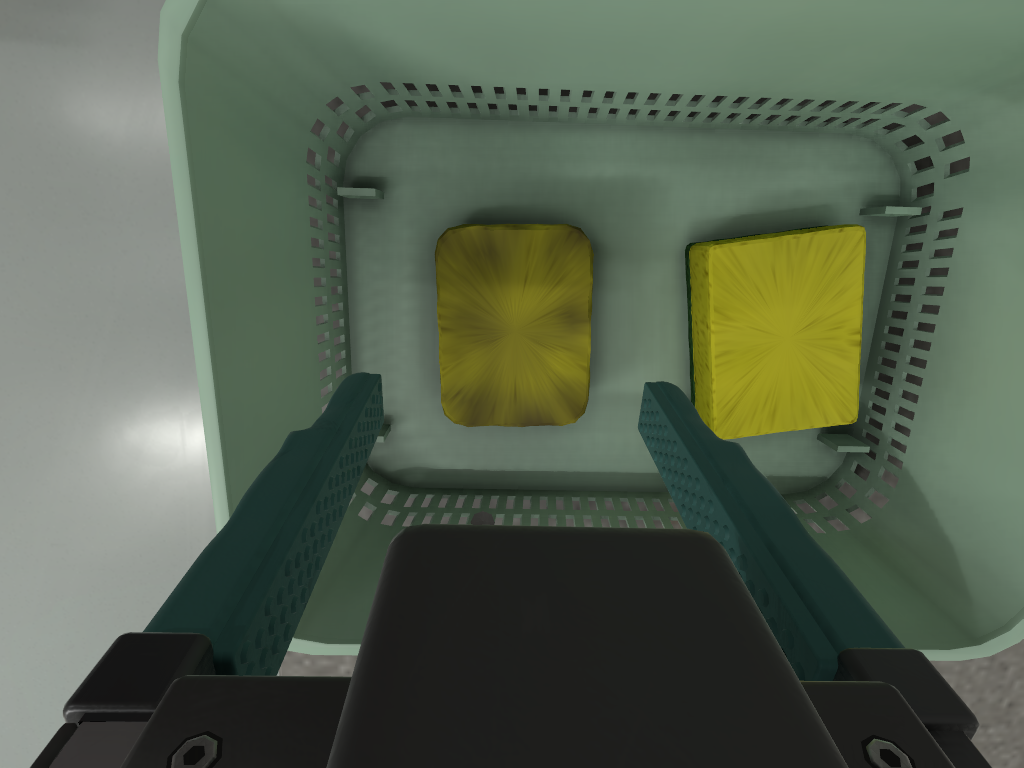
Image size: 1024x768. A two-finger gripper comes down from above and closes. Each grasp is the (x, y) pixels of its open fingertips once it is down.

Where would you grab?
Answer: [[420, 323], [607, 323]]

